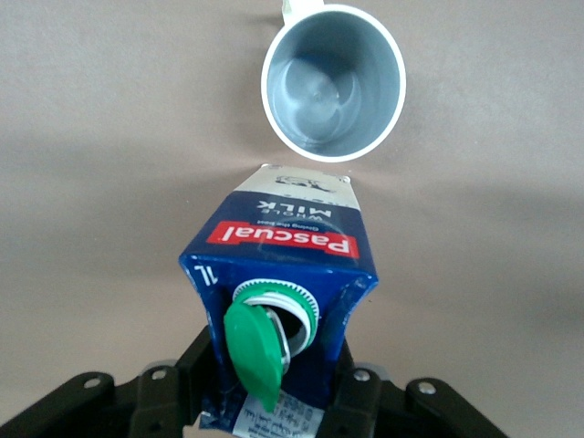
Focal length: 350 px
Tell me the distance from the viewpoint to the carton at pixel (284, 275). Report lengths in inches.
4.9 in
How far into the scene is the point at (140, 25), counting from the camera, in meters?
0.268 m
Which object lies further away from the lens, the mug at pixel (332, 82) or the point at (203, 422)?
the mug at pixel (332, 82)
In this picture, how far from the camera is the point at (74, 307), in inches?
13.0 in
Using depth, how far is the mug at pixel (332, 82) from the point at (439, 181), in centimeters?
12.5 cm
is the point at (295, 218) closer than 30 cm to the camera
yes
